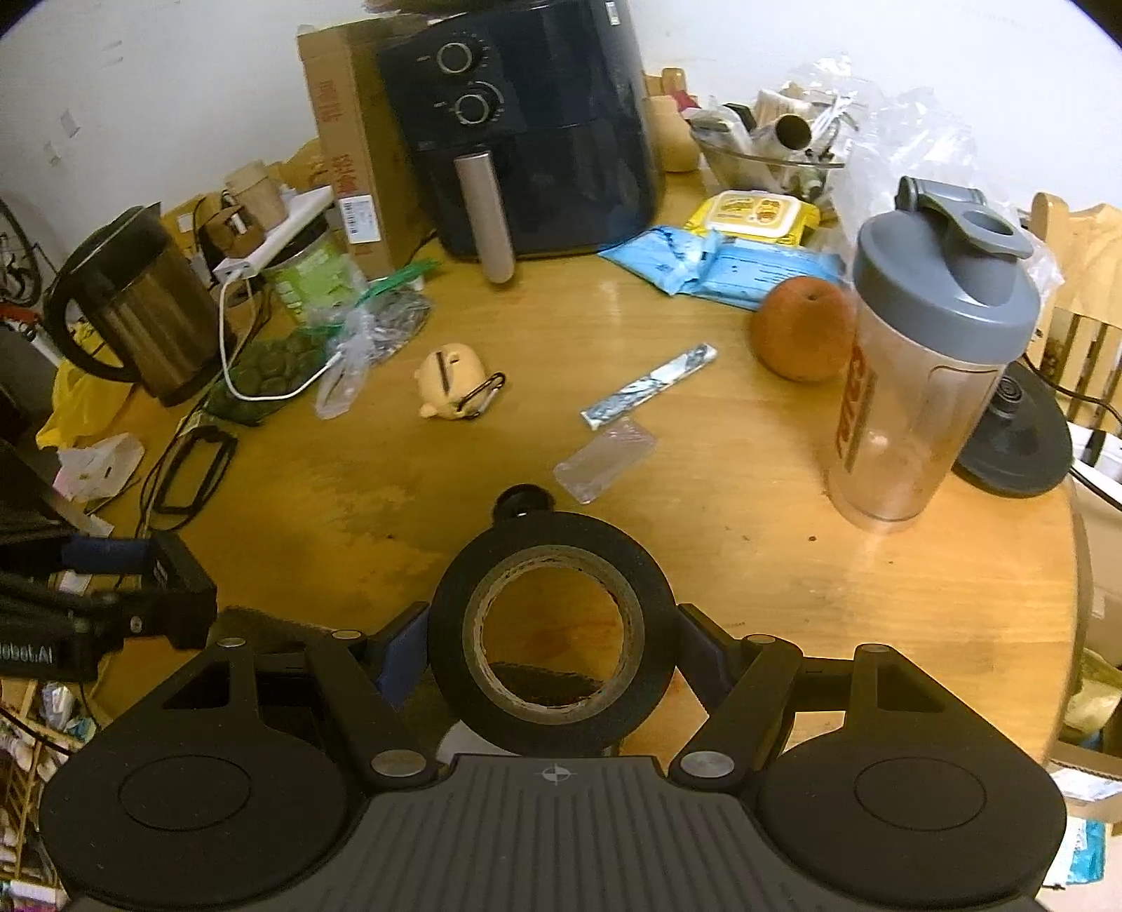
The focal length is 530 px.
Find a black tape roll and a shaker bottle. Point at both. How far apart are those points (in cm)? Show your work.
Black tape roll: at (535, 539), depth ≈ 13.7 cm
Shaker bottle: at (948, 296), depth ≈ 14.5 cm
Difference across the image ≈ 17.3 cm
Depth difference = 14.5 − 13.7 = 0.8 cm
Total distance = √(difference across the image² + depth difference²) = √(17.3² + 0.8²) = 17.3 cm
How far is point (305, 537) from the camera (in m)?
0.378
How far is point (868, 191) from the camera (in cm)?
27.7
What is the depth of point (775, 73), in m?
0.499
